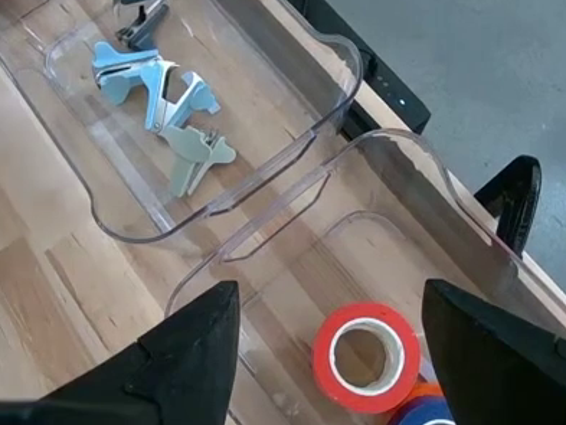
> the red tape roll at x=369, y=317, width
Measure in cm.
5.8 cm.
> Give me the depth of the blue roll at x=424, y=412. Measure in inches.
9.9 in.
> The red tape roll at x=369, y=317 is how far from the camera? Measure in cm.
26.8 cm.
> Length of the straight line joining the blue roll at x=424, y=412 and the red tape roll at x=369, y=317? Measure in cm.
5.8 cm.
